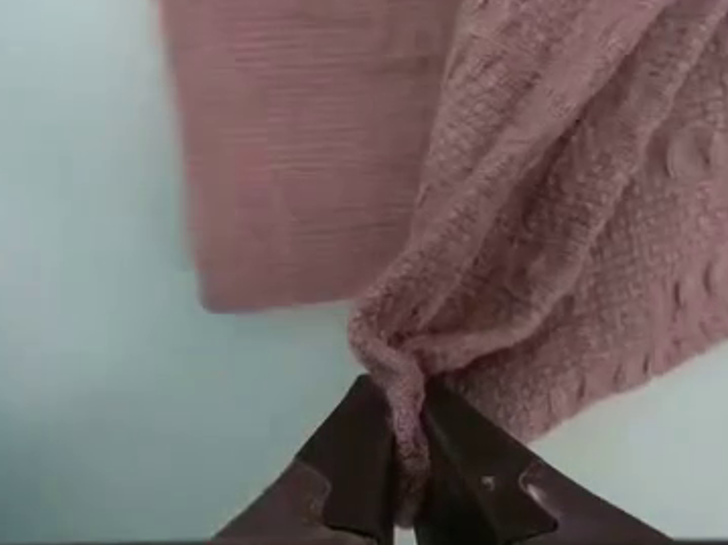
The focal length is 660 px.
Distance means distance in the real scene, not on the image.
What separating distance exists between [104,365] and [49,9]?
0.231ft

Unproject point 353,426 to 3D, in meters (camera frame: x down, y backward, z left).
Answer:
(0.020, -0.084, 0.001)

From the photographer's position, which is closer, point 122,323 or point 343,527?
point 343,527

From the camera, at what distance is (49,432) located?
0.14 meters

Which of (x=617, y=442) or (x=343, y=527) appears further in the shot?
(x=617, y=442)

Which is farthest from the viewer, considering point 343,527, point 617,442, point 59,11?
point 617,442

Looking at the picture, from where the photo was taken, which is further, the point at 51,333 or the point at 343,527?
the point at 51,333

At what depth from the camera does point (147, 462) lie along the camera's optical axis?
144 millimetres

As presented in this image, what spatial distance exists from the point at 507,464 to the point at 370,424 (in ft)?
0.06

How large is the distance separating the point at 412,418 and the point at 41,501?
102 millimetres

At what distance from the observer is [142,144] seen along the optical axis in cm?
12.5

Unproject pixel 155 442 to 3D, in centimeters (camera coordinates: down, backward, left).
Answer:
(3.8, -14.3, 4.7)

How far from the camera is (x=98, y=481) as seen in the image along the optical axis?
0.473ft

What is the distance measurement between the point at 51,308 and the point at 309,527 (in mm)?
94

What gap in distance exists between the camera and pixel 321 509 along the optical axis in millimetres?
63

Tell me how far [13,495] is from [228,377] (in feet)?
0.19

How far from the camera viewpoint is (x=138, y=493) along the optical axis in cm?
14.6

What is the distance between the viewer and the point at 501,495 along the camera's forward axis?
0.07 metres

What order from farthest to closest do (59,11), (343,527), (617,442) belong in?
(617,442) → (59,11) → (343,527)

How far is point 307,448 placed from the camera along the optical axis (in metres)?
0.08

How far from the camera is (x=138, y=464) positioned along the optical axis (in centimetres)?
14.4

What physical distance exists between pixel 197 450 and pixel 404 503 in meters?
0.07

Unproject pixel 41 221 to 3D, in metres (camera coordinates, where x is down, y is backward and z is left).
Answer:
(-0.010, -0.127, 0.064)
